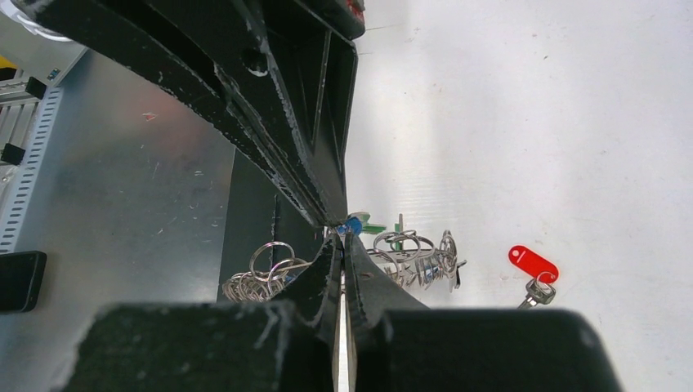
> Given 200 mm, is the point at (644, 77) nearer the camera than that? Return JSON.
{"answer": false}
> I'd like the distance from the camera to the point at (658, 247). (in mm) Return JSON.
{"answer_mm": 332}
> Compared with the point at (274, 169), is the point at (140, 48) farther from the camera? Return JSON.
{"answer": false}
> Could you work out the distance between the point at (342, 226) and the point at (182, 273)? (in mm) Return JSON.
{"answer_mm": 341}
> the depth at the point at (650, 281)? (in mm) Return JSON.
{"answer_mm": 325}
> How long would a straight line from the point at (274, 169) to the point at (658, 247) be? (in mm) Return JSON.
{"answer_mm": 382}
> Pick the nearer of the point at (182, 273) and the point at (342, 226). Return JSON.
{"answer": "point at (342, 226)"}
